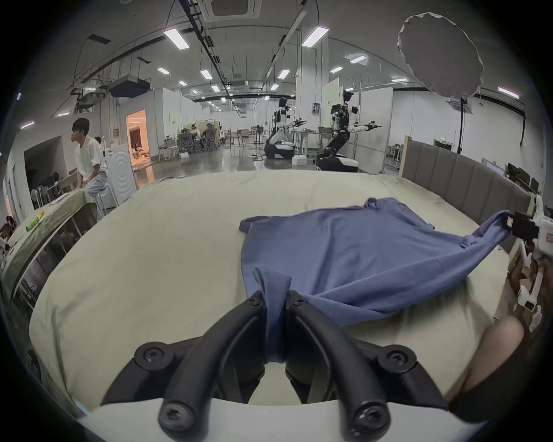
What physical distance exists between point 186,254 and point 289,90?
8423mm

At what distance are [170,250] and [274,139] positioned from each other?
3966 millimetres

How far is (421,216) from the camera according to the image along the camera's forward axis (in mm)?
505

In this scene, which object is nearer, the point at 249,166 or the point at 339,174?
the point at 339,174

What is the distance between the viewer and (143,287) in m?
0.226

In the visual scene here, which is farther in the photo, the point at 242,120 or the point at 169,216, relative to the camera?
the point at 242,120

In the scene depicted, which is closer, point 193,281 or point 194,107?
point 193,281

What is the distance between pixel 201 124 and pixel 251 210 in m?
7.221

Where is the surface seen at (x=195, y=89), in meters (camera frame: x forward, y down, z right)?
(5.195, -6.033, -3.698)

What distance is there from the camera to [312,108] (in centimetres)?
497.8

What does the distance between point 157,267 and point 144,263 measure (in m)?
0.047

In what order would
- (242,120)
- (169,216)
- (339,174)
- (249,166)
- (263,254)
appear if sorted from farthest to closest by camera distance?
(242,120)
(249,166)
(339,174)
(169,216)
(263,254)

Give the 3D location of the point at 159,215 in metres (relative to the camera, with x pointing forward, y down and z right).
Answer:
(0.470, -0.022, -0.399)

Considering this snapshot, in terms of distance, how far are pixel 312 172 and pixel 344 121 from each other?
196.3 cm

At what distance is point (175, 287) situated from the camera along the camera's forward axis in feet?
0.789

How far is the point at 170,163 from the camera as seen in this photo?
4367 mm

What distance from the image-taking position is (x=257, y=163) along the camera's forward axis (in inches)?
141.64

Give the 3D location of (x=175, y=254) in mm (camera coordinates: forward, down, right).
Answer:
(314, 73, -223)

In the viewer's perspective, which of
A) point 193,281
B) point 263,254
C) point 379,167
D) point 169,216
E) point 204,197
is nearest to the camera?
point 193,281

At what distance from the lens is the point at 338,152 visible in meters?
3.824

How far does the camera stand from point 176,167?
11.972 feet

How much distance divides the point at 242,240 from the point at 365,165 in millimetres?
3419

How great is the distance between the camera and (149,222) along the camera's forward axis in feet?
1.409
